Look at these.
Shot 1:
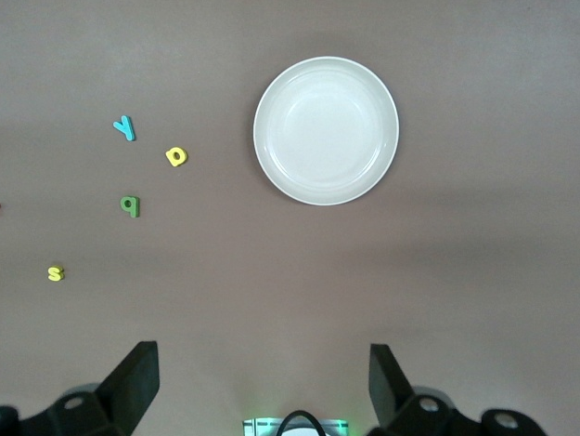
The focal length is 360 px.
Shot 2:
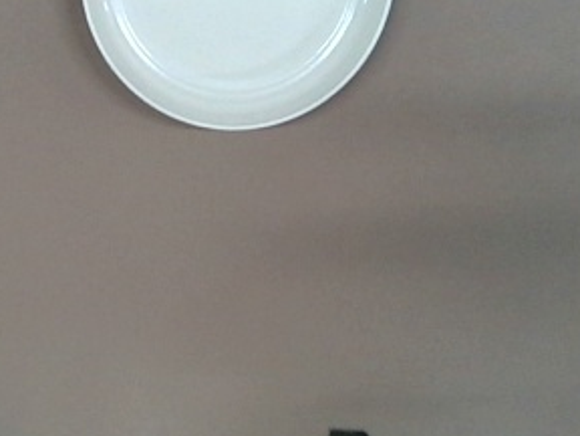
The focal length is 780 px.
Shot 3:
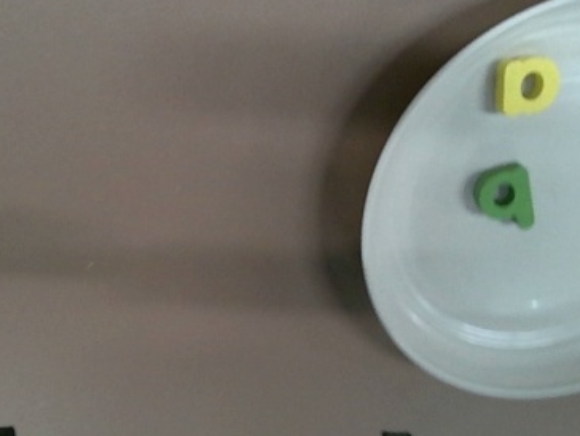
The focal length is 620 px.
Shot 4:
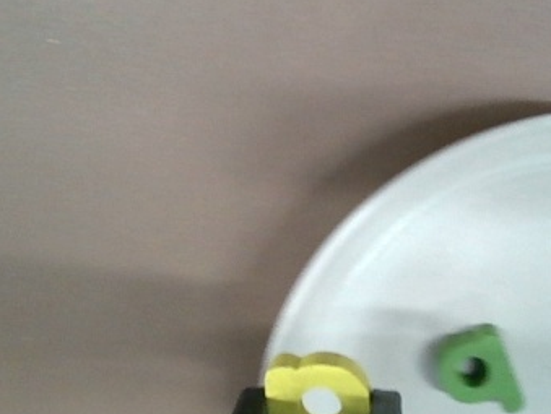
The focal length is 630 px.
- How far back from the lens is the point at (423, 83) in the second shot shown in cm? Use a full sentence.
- Looking through the camera, the point at (423, 83) in the second shot shown is about 54.8 cm away.
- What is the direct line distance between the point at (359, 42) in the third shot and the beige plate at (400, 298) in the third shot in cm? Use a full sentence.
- The straight-line distance between the point at (359, 42) in the third shot and the beige plate at (400, 298) in the third shot is 12.2 cm.
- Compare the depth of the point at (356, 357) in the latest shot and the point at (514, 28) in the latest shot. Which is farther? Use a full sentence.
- Out of the point at (356, 357) in the latest shot and the point at (514, 28) in the latest shot, the one further from the camera is the point at (356, 357) in the latest shot.
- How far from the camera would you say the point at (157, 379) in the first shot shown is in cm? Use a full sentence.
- The z-distance from the camera to the point at (157, 379) in the first shot shown is 15.4 cm.
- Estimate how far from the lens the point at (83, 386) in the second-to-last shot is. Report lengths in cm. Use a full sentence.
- Looking through the camera, the point at (83, 386) in the second-to-last shot is about 31.6 cm away.
